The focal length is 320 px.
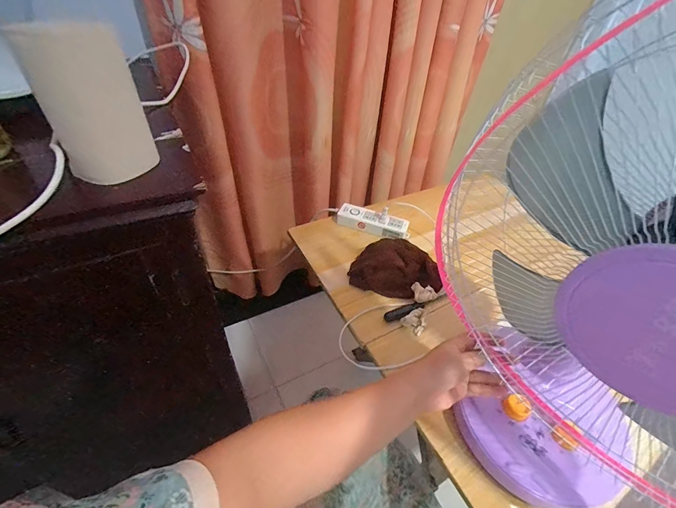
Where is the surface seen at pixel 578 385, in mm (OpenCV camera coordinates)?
(360, 197, 476)

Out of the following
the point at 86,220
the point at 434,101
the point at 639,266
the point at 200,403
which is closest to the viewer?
the point at 639,266

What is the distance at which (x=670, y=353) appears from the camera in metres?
0.207

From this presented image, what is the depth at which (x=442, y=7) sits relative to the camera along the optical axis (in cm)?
79.3

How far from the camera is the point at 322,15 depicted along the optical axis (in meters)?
0.669

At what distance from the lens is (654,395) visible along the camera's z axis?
22.0cm

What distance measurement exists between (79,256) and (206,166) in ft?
1.606

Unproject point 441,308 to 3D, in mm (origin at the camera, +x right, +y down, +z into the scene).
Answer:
(199, 104, 608)

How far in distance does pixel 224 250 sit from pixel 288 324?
431mm

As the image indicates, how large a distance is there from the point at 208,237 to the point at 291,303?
0.451 metres

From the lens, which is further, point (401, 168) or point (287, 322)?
point (287, 322)

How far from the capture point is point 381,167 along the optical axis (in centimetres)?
102.2

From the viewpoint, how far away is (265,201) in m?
1.010

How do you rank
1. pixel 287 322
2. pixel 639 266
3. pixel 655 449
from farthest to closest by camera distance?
pixel 287 322, pixel 655 449, pixel 639 266

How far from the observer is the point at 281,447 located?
31.1 cm

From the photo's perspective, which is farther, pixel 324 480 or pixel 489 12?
pixel 489 12

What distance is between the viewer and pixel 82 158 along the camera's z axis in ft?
1.125

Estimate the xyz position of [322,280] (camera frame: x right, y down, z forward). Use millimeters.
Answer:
(-32, 56, 668)

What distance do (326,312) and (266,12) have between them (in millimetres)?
1000

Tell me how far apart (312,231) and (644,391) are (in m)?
0.624

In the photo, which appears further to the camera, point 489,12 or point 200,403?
point 489,12

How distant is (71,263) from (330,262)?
0.461 meters

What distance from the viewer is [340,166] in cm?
97.6
